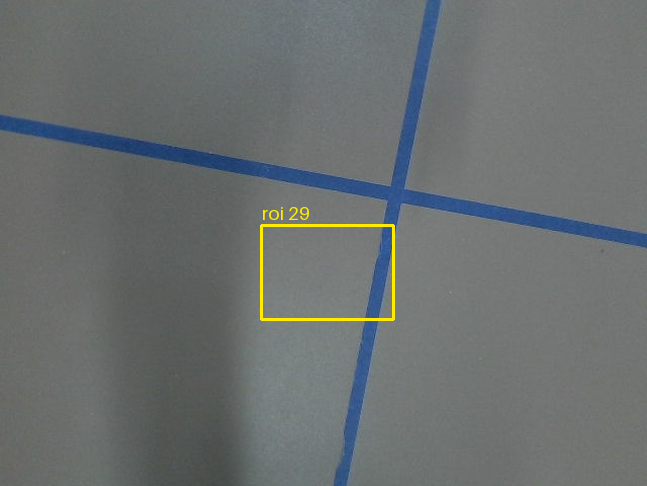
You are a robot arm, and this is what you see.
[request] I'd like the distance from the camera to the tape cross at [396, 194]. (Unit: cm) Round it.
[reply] Roughly 34 centimeters
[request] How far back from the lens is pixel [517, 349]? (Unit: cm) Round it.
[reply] Roughly 36 centimeters
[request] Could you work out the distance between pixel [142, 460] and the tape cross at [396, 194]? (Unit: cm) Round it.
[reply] Roughly 27 centimeters
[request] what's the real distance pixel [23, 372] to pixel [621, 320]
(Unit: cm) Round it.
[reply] Roughly 45 centimeters
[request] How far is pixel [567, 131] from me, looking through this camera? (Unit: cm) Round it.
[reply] Roughly 34 centimeters
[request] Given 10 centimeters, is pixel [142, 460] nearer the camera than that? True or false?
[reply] False
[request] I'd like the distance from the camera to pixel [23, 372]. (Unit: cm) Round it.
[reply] Roughly 33 centimeters
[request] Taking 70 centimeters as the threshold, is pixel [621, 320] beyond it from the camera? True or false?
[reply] False
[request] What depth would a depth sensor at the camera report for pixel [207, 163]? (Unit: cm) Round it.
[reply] Roughly 33 centimeters
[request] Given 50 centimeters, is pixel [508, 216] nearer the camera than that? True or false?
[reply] True
